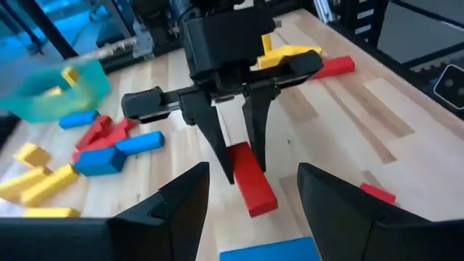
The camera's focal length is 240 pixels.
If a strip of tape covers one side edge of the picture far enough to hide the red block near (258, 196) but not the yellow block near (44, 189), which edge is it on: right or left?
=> Right
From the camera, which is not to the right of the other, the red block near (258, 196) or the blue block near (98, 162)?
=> The blue block
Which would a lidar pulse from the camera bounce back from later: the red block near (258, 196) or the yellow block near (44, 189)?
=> The yellow block
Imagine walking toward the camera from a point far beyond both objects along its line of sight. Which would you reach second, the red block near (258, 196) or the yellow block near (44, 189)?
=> The red block
